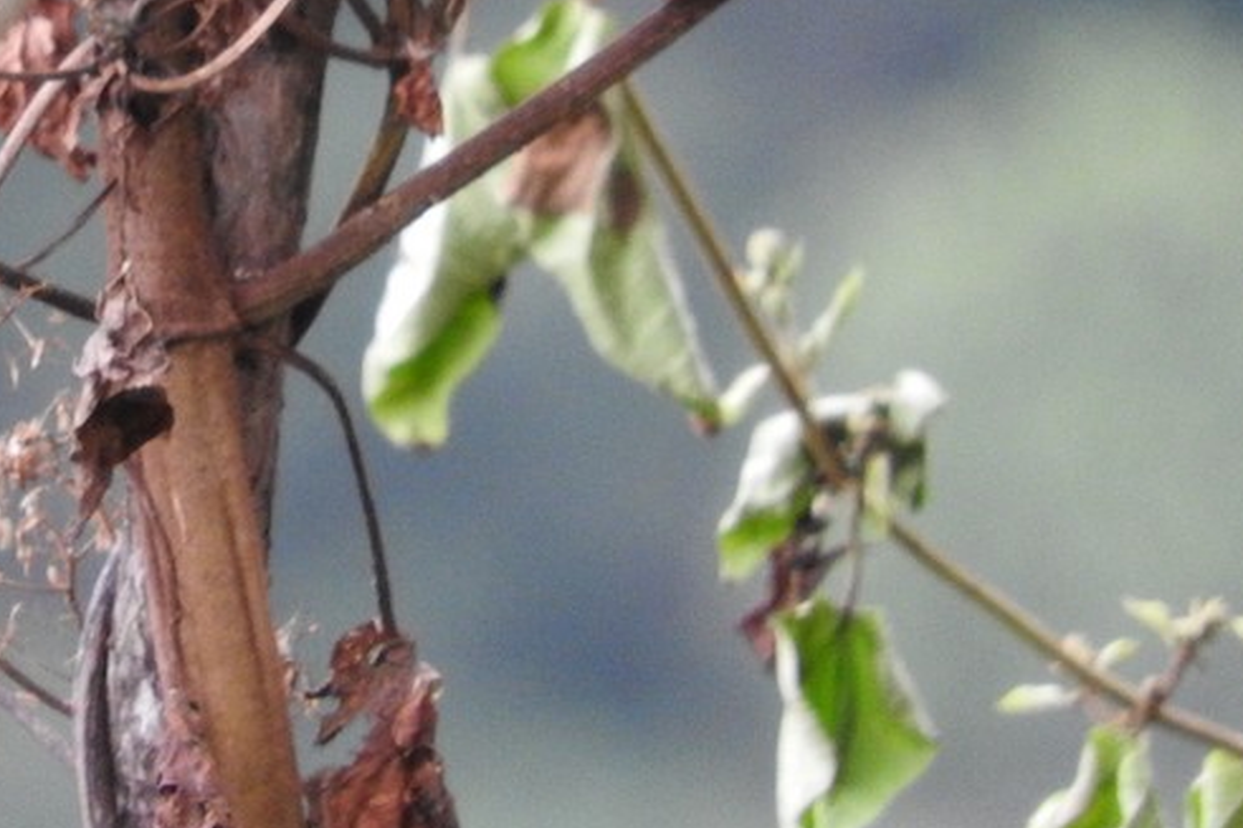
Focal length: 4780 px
The real-world length of the green leaf located at <515, 236> comes to approximately 0.12 meters.
The depth of the green leaf located at <515, 236> is 1.25 meters.
